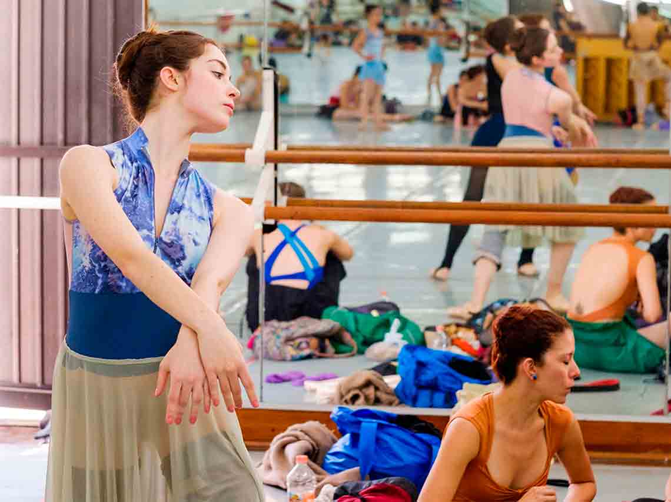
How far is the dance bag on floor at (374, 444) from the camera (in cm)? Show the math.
Opposite edges: (330, 416), (441, 437)
True size: about 35.9 cm
Size in the image = sqrt((441 - 330)^2 + (437 - 416)^2) = 113 px
Focal length: about 1940 px
Distance from the camera = focal length * true size / size in the image = 1940 * 35.9 / 113 = 616.3 cm
